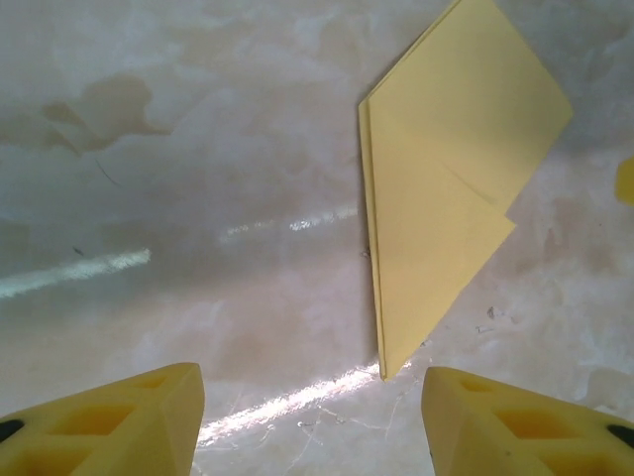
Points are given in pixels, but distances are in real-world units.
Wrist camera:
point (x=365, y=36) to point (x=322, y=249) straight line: 105 mm
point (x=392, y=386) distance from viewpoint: 195 mm
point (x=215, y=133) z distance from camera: 166 mm
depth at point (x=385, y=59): 191 mm
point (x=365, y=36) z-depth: 187 mm
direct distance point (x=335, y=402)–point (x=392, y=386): 31 mm
